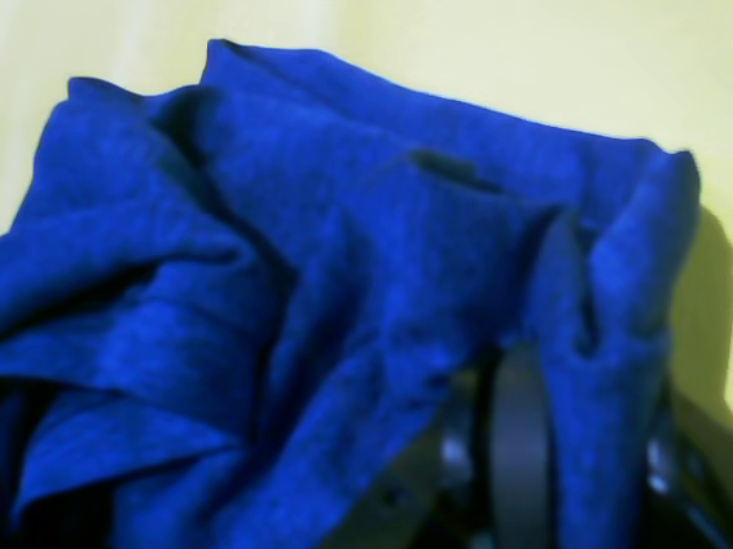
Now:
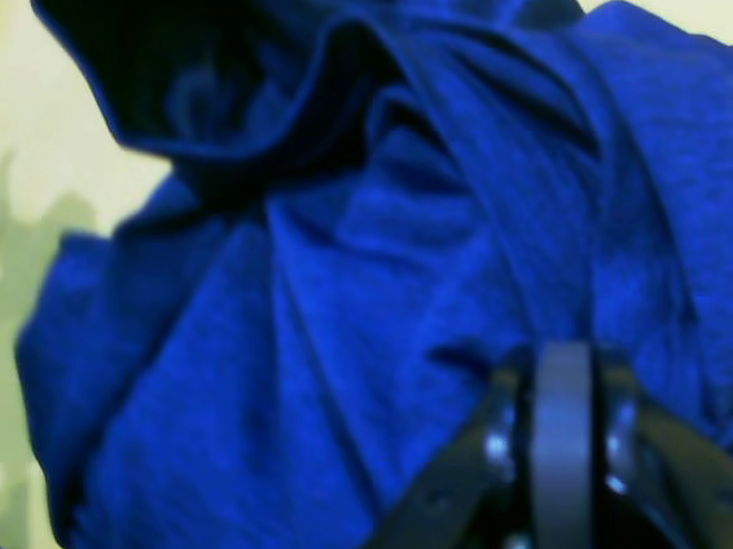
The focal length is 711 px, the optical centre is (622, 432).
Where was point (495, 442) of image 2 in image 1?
on the gripper
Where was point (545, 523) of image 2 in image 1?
on the gripper
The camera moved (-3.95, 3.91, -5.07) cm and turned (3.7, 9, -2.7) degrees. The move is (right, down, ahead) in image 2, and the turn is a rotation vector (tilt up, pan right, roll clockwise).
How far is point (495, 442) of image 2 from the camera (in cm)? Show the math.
Match in image 1: it moves with the camera, so can't triangulate
Depth ≈ 9.3 cm
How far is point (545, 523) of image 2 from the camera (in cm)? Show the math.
Match in image 1: it moves with the camera, so can't triangulate
Depth ≈ 9.2 cm
